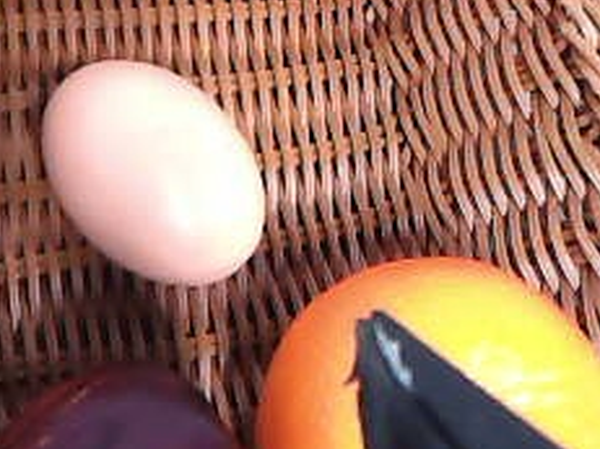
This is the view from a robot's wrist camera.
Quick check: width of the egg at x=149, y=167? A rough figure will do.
about 6 centimetres

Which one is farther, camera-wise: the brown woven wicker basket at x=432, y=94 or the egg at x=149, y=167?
the brown woven wicker basket

